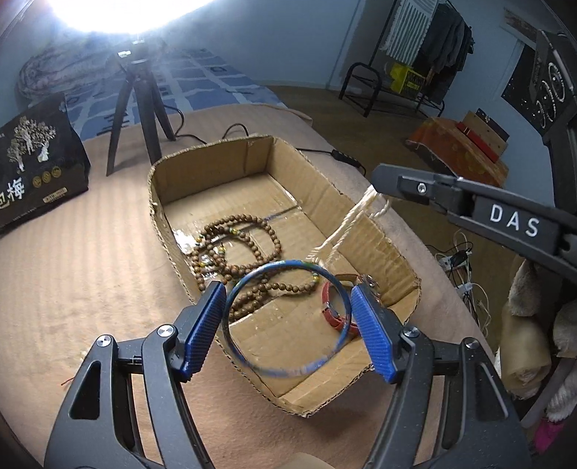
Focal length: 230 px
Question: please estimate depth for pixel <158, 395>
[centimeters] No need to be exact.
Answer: I'd estimate 4 centimeters.

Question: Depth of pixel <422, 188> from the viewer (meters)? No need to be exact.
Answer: I'd say 0.10 meters.

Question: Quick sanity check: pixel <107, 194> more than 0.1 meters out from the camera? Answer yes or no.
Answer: yes

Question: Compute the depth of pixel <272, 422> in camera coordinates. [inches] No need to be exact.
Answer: It's 6 inches away.

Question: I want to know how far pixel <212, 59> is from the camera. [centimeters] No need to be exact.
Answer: Looks like 77 centimeters.

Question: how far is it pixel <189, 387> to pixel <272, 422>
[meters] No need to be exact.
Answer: roughly 0.08 meters

